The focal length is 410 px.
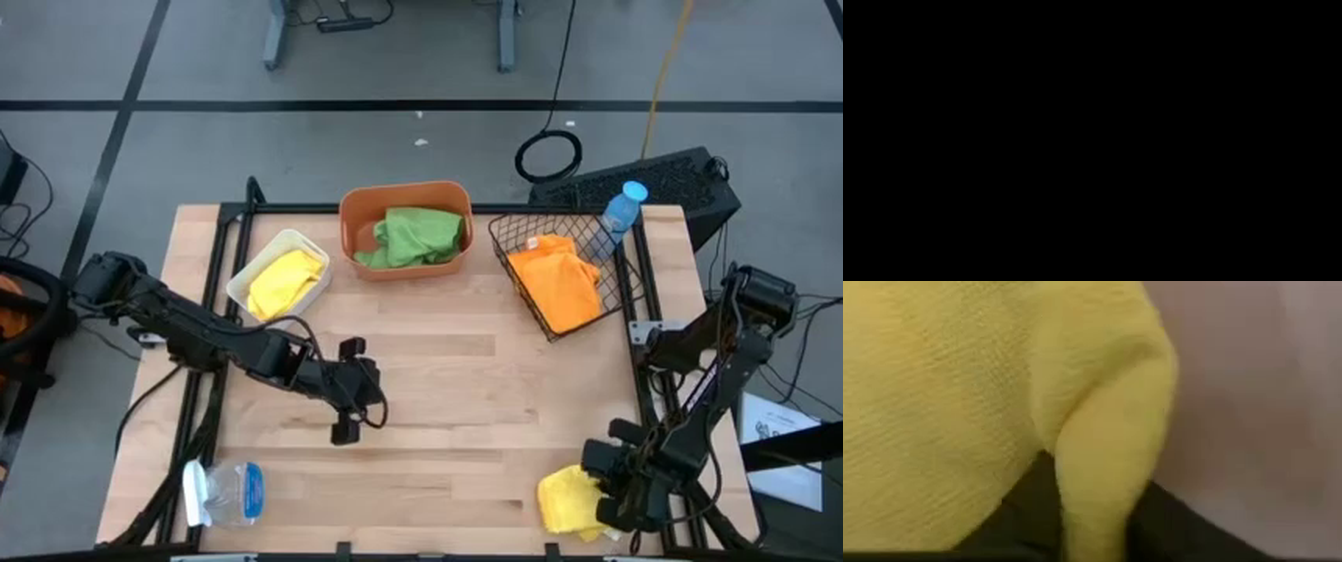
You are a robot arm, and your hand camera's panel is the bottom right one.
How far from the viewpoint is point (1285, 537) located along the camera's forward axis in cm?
11.6

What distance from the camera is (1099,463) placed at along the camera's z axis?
0.292 ft

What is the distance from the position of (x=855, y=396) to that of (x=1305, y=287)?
120mm

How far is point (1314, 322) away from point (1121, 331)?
46mm

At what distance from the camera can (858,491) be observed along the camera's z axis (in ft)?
0.368

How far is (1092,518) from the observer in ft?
0.280

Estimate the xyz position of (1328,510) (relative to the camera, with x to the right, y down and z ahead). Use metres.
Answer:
(0.059, 0.022, 0.113)

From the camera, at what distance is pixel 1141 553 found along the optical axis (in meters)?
0.077

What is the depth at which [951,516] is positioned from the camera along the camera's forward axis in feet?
0.380

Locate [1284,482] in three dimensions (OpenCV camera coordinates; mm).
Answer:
(48, 15, 112)

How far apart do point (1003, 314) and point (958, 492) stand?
0.169 ft

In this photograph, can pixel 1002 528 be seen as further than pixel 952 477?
No

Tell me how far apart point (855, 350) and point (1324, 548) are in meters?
0.136

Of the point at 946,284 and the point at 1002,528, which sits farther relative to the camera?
the point at 946,284

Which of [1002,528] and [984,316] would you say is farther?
[984,316]

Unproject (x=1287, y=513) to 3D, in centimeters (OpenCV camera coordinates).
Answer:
(5.0, 2.3, 11.4)

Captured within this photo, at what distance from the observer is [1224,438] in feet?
0.362

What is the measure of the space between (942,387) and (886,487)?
3.4 centimetres

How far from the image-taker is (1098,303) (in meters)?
0.099

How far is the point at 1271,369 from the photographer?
106 mm

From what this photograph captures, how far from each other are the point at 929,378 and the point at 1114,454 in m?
0.056
